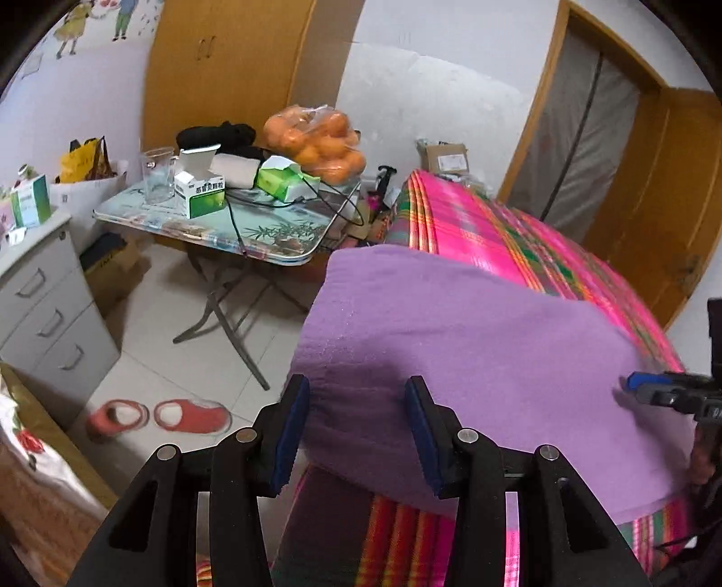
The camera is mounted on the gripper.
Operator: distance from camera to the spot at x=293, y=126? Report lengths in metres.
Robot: About 0.640 m
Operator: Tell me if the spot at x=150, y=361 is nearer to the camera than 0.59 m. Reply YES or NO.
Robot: NO
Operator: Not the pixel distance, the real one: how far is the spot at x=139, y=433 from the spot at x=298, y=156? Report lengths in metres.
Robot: About 0.937 m
